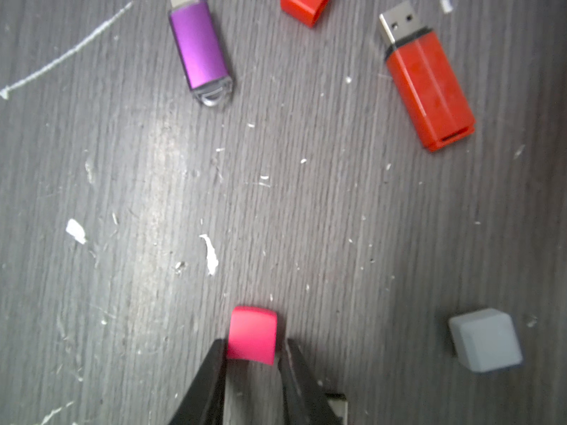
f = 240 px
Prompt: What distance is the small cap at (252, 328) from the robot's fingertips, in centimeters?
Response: Roughly 1.3 centimeters.

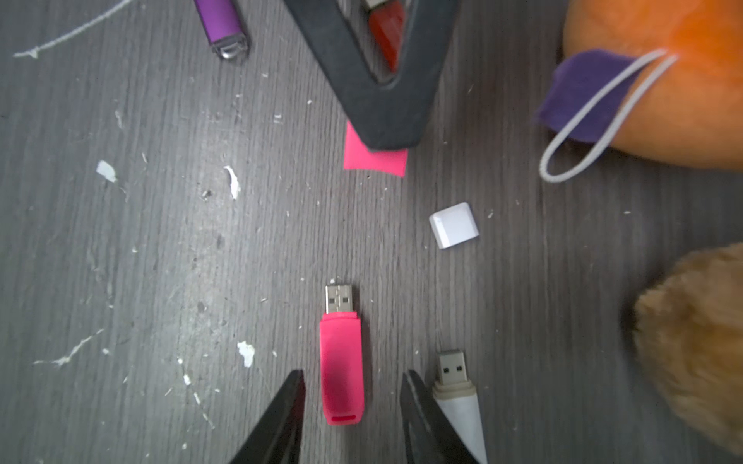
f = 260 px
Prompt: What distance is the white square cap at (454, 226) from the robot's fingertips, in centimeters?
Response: Roughly 7.4 centimeters.

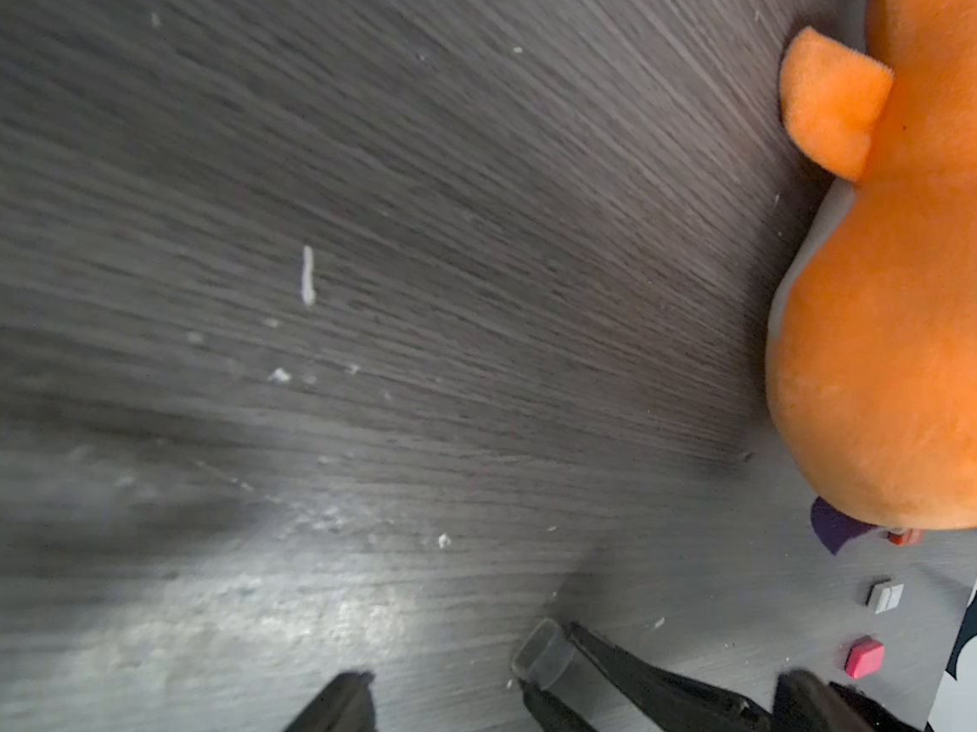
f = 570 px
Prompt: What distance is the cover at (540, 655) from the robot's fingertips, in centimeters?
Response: Roughly 8.3 centimeters.

